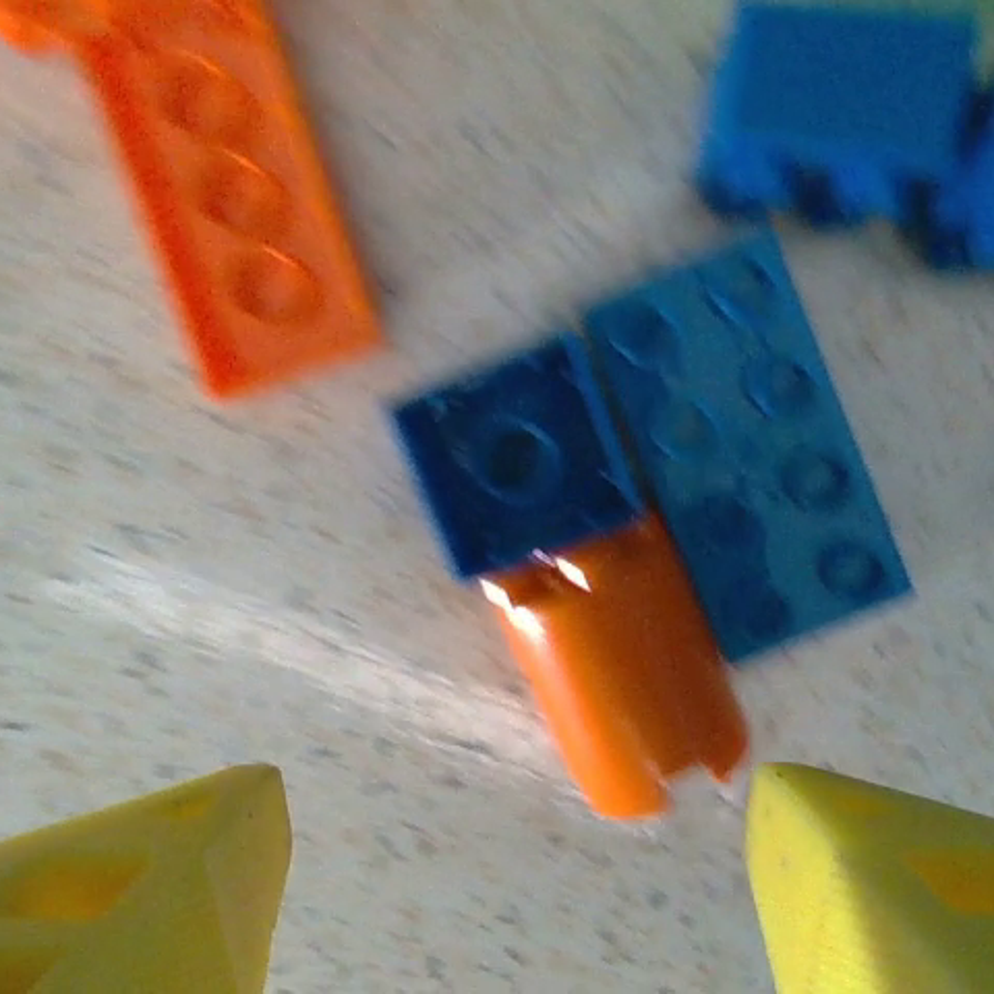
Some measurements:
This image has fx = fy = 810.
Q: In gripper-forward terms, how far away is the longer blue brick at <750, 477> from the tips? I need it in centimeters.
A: About 5cm
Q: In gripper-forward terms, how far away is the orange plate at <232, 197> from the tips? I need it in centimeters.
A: About 7cm
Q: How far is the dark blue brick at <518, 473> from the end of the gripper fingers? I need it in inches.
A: About 2in
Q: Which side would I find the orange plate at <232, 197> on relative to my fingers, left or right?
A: Left
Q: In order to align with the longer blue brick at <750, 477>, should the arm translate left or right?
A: Right
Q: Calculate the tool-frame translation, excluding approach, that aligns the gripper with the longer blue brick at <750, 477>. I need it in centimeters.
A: Right: 4cm and up: 2cm
